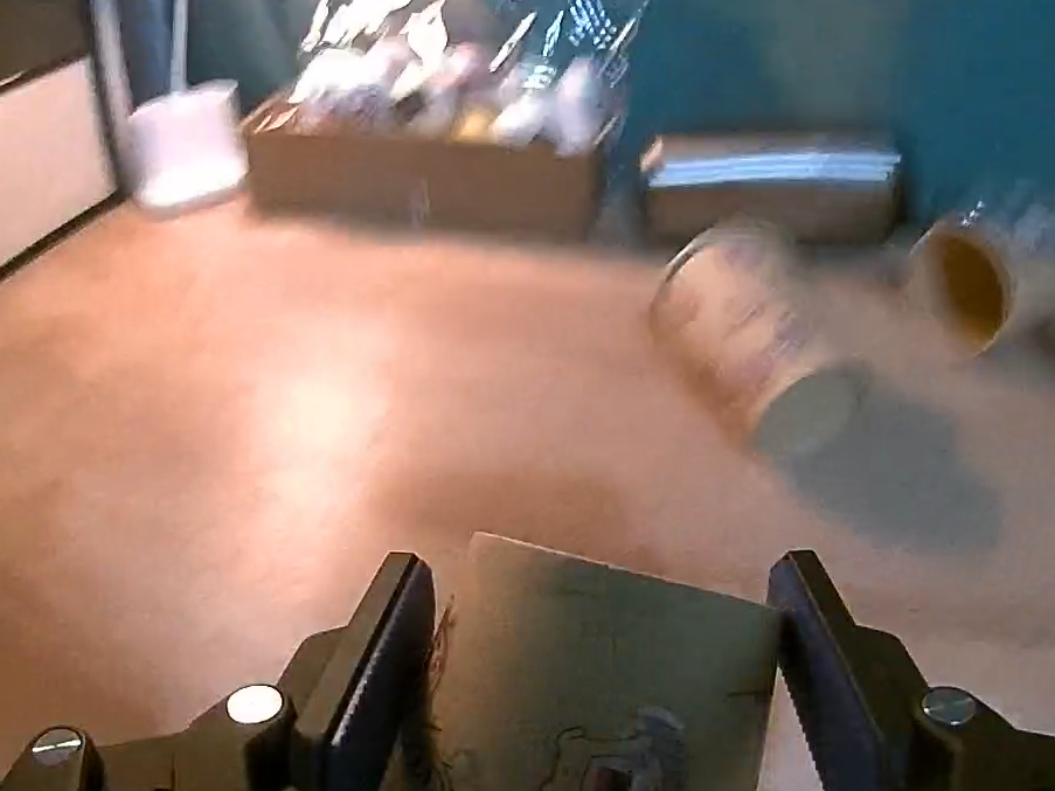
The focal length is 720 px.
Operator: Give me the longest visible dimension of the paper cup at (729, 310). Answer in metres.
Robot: It's about 0.100 metres long.
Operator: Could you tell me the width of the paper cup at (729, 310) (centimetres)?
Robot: The paper cup at (729, 310): about 5.0 centimetres.
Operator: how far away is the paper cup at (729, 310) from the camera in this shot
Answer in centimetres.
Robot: The camera is 28.3 centimetres from the paper cup at (729, 310).
